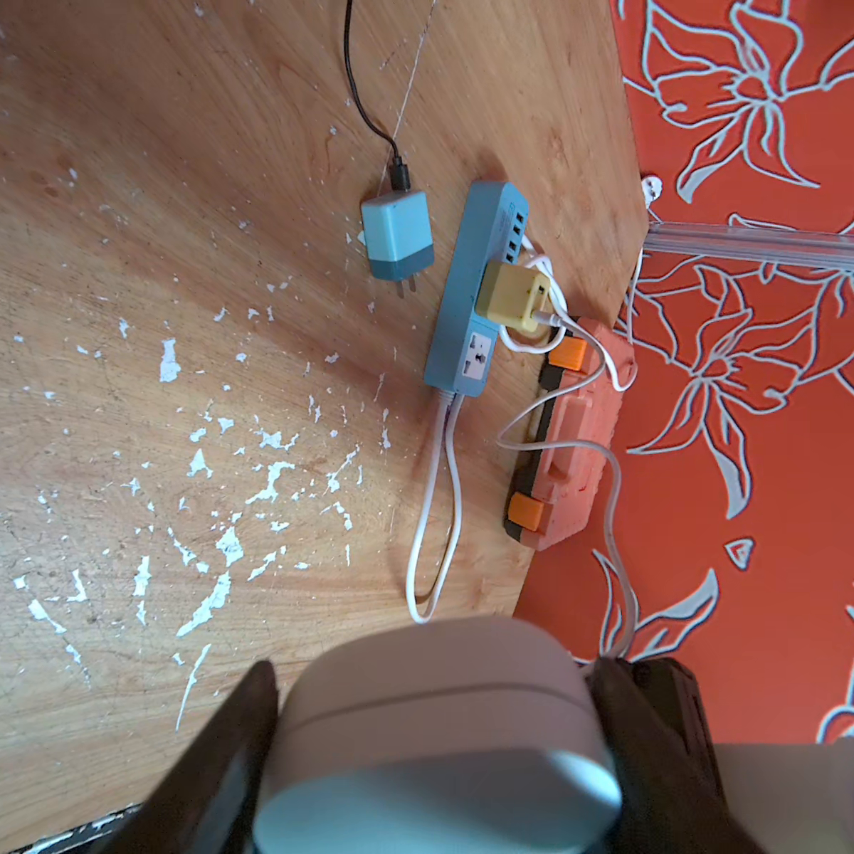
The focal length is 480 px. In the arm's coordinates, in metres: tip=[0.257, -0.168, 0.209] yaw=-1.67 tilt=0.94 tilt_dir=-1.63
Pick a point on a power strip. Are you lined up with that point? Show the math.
Power strip: at (496, 206)
Going straight down, the gripper lands at: (55, 422)
Error right in the picture ≈ 0.298 m
Error up in the picture ≈ 0.065 m
Picture right, in the arm's axes = (cos(yaw), sin(yaw)) = (cos(-1.67), sin(-1.67)) = (-0.099, -0.995)
Picture up, in the arm's axes = (-sin(yaw), cos(yaw)) = (0.995, -0.099)
Move = error right · picture right + error up · picture up = 0.298 · (-0.099, -0.995) + 0.065 · (0.995, -0.099) = (0.035, -0.303) m
New position = tip + move = (0.257, -0.168) + (0.035, -0.303) = (0.292, -0.471) m
Distance to move = √(0.035² + (-0.303)²) = 0.305 m
Lined up (within 0.02 m)? 0.305 ≥ 0.02, so no
